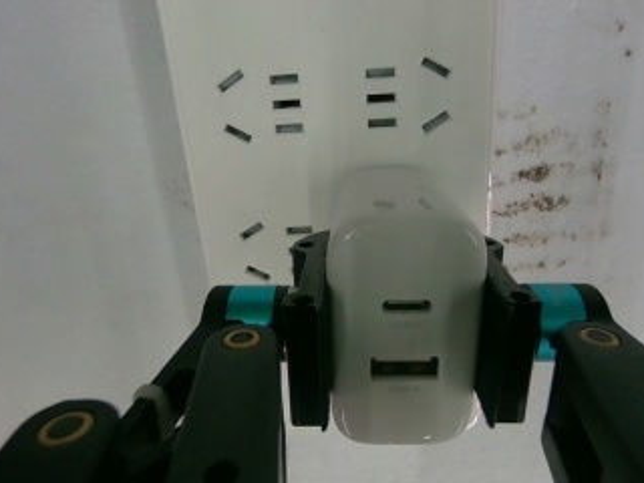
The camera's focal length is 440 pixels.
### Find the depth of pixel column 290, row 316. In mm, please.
78 millimetres

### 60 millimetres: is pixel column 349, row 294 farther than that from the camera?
Yes

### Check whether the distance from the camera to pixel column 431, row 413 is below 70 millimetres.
No

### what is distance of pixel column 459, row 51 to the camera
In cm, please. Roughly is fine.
11 centimetres

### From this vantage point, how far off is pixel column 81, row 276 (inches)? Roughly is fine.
7 inches

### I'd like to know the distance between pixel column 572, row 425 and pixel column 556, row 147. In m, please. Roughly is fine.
0.10 metres

